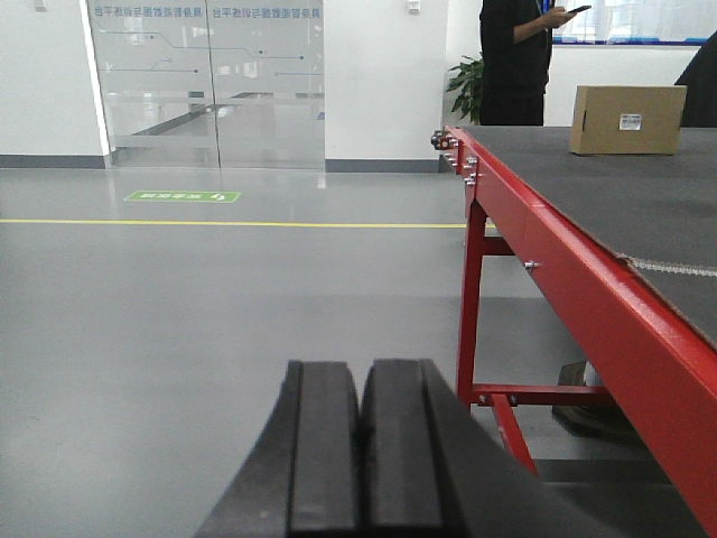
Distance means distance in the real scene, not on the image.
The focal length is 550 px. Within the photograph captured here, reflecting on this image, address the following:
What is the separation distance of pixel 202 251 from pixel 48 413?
1299 mm

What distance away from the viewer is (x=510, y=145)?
1.397 meters

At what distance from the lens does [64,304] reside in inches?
88.51

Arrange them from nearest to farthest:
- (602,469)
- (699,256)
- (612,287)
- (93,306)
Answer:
(612,287)
(699,256)
(602,469)
(93,306)

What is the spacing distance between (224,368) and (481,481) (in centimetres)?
182.4

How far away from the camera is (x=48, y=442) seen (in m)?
1.489

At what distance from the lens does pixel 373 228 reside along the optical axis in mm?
3176

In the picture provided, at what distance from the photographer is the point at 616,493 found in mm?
1321

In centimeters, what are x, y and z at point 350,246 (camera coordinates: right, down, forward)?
(-2.9, -2.9, 290.1)

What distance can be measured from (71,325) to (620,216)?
1955mm

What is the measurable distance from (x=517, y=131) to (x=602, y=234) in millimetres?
991

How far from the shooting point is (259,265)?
2.650m

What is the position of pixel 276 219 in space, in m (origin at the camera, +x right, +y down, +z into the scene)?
(-0.479, -0.196, 3.335)

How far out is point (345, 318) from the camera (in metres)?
2.133

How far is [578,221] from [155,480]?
1.155 m

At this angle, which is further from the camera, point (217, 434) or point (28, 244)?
point (28, 244)

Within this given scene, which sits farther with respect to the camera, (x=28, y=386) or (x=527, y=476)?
(x=28, y=386)

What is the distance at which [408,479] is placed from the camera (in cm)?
8.7

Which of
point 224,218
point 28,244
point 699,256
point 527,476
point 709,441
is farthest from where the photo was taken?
point 224,218

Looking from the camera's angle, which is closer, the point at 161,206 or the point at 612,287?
the point at 612,287

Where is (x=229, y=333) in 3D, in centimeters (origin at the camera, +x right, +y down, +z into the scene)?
(-46.2, 29.9, 202.7)

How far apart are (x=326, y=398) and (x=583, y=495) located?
1.435 m

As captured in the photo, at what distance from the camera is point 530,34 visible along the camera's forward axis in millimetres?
2546
